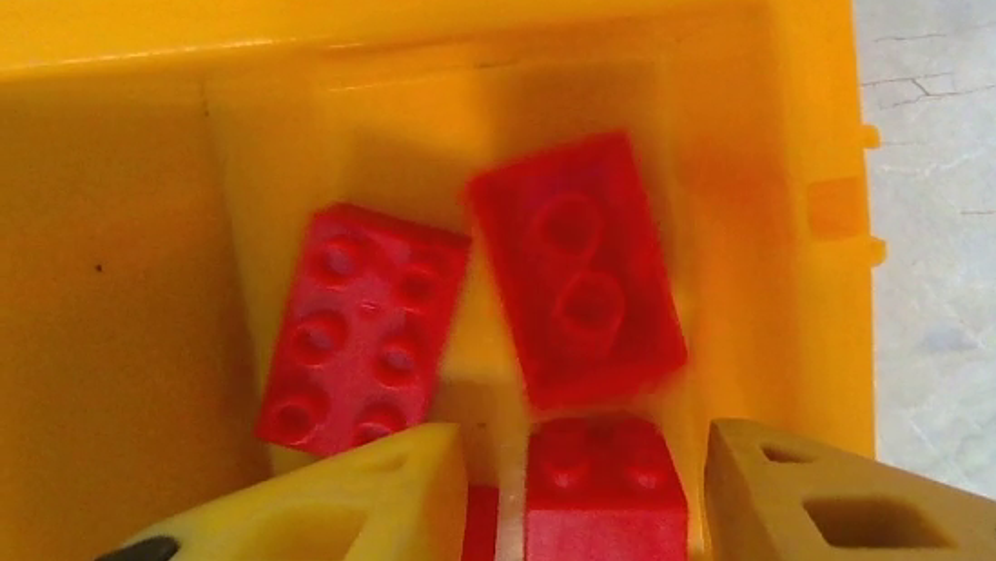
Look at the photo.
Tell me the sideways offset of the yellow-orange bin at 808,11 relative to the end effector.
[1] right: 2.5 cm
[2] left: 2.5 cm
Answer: [1]
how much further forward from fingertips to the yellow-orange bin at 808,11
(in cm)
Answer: 1.4 cm
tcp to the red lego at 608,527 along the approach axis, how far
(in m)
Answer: 0.019 m
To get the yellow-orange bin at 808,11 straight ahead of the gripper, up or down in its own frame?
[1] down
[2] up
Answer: [2]
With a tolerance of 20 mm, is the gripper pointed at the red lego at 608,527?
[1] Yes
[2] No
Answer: [2]
